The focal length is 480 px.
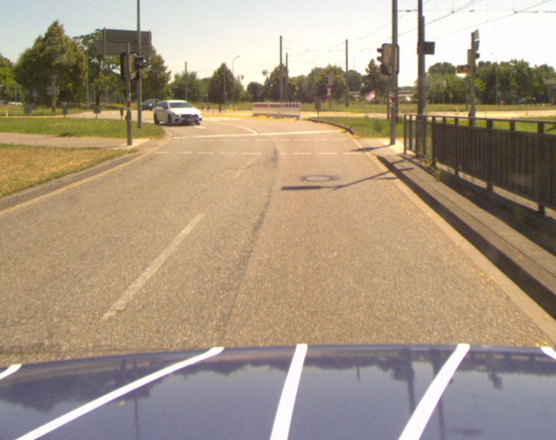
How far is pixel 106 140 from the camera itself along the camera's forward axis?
18777mm

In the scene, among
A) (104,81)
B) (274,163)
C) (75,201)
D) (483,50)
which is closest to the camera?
(75,201)

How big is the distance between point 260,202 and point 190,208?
110cm

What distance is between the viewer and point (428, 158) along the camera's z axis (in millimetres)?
9289

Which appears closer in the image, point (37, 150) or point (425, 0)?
point (425, 0)

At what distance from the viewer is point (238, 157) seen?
13399mm

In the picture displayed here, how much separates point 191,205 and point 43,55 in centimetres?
6222

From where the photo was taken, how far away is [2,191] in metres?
8.41

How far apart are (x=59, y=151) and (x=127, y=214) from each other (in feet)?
31.3

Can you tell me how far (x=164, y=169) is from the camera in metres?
11.6

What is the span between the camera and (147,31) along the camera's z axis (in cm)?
2165

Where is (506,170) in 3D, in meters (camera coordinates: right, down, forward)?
(2.74, -0.59, 5.60)

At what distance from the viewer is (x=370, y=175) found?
31.8 ft

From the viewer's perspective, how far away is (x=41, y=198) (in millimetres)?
8312

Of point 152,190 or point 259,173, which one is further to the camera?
point 259,173

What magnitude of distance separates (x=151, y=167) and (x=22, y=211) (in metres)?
4.34

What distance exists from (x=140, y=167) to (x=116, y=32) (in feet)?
40.1

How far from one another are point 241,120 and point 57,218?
79.3 ft

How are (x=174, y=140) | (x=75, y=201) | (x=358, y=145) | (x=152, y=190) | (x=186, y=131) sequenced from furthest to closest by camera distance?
(x=186, y=131) → (x=174, y=140) → (x=358, y=145) → (x=152, y=190) → (x=75, y=201)

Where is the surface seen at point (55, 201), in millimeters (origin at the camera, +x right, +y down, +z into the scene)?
(-3763, -370, 8493)

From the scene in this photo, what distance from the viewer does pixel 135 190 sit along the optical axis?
9257 millimetres

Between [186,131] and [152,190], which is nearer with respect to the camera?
[152,190]

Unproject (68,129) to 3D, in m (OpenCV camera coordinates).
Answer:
(-10.59, -4.63, 24.49)
